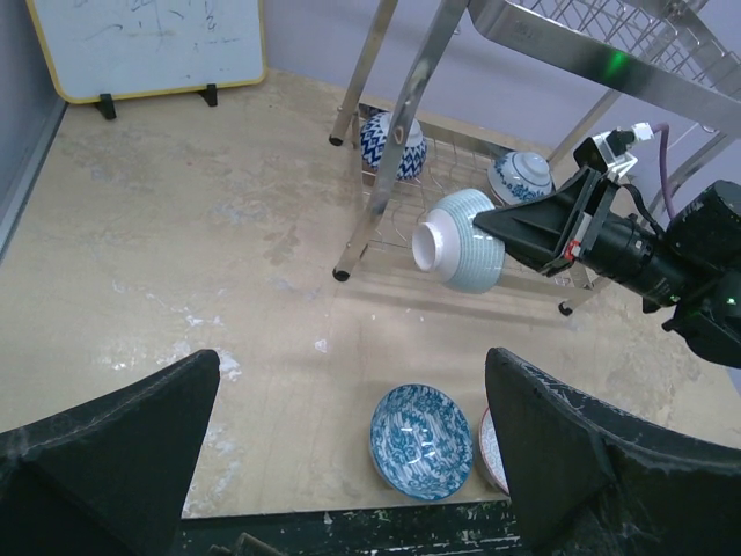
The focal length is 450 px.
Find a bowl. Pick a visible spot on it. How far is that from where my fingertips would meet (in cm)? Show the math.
Where the fingertips would meet: pixel (351, 357), depth ≈ 14.8 cm
Bowl: pixel (420, 433), depth ≈ 51.6 cm
Ahead = object depth - fingertip depth = 51.6 - 14.8 = 36.8 cm
Right of the fingertips ≈ 5.9 cm
Down from the fingertips ≈ 14.9 cm
Total distance = √(ahead² + right² + down²) = √(36.8² + 5.9² + 14.9²) = 40.1 cm
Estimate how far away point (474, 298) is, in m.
0.677
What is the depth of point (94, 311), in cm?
46.7
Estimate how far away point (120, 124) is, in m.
0.603
